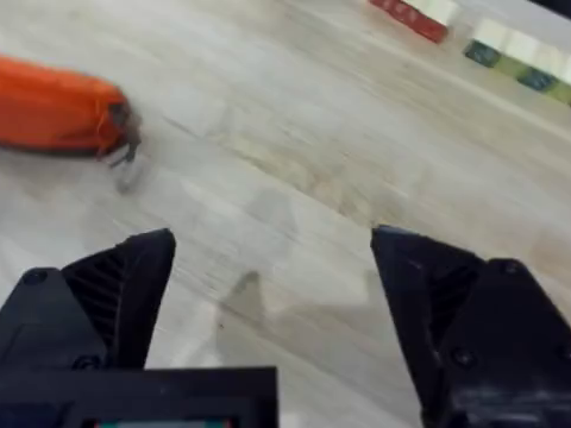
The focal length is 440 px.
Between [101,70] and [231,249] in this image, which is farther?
[101,70]

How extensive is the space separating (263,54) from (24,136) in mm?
248

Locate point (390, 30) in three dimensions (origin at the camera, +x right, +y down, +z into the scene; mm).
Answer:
(113, -199, 472)

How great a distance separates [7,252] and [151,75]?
22.7 cm

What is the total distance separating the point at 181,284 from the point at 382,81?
29.2cm

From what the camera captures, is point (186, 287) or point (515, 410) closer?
point (515, 410)

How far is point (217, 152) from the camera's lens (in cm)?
43.7

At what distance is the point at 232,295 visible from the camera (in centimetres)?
40.9

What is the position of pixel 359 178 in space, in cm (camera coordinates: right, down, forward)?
(7.4, -3.5, 43.6)

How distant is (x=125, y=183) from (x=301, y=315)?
0.21 meters

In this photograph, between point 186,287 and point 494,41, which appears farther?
point 494,41

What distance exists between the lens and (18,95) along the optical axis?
350 mm

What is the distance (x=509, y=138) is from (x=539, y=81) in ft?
0.21

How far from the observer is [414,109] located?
453 millimetres

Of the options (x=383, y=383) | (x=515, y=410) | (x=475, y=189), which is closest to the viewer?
(x=515, y=410)

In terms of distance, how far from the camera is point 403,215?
1.410 feet

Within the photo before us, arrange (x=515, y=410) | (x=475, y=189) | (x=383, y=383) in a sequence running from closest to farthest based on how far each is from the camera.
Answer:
1. (x=515, y=410)
2. (x=383, y=383)
3. (x=475, y=189)

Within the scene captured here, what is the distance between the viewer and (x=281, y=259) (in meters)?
0.42

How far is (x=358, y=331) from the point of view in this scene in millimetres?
407

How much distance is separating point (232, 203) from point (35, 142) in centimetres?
19.1

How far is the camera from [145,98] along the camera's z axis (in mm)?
446

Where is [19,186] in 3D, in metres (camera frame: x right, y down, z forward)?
(-0.264, -0.028, 0.422)

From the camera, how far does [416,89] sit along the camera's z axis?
0.46 m
